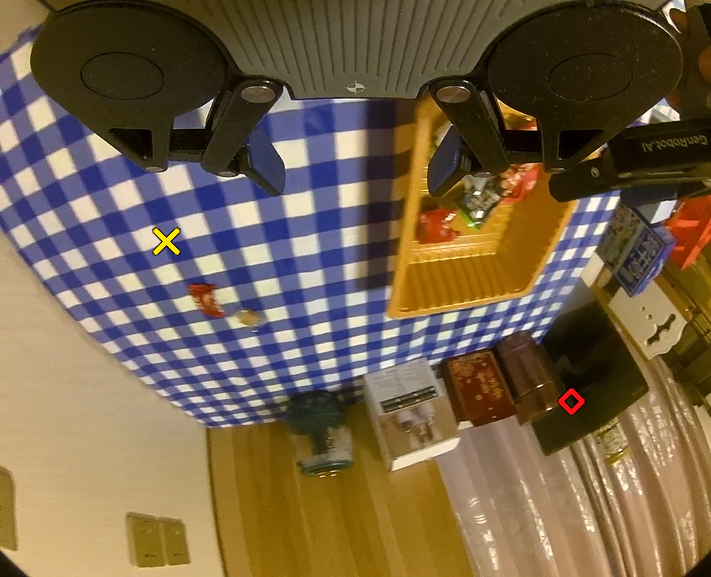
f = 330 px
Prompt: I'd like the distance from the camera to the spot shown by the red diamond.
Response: Maybe 70.5 cm.

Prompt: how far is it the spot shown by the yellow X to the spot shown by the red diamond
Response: Roughly 95.1 cm.

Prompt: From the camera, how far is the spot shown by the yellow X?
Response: The spot shown by the yellow X sits about 30.3 cm away.

